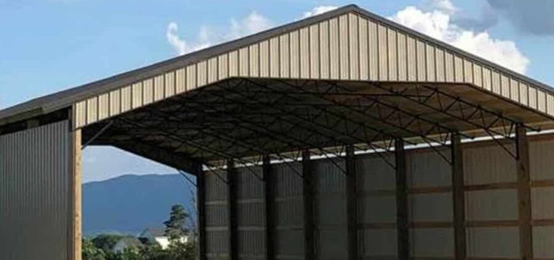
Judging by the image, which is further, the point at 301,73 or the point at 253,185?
the point at 253,185

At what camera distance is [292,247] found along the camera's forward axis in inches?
1044

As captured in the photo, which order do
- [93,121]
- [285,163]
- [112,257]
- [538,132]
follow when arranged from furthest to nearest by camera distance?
[112,257], [285,163], [538,132], [93,121]

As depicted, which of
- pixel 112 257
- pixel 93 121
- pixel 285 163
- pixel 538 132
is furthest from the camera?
pixel 112 257

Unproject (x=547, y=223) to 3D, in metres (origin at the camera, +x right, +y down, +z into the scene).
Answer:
(4.40, 1.52, 19.08)

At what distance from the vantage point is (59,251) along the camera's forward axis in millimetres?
15520

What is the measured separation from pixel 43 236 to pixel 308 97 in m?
5.86

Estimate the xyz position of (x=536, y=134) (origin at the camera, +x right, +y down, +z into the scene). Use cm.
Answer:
(429, 7, 1942)

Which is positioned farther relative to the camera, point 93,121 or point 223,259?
point 223,259

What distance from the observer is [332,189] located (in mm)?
24891

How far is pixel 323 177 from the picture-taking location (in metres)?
25.1

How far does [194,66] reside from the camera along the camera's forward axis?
15.6 m

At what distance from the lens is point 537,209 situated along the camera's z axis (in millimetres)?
19315

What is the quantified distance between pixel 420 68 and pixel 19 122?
19.8ft

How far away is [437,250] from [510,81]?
16.7 ft

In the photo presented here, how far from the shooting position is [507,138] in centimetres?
1994

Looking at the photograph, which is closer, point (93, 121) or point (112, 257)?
point (93, 121)

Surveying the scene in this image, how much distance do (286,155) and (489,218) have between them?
7234mm

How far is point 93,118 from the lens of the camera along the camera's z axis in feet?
49.1

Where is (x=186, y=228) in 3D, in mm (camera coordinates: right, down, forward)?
(-3654, 3978, 47599)

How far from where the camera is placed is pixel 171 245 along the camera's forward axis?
4432 cm

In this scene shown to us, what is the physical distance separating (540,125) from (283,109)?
4830mm

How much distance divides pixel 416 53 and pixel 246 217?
1217 cm
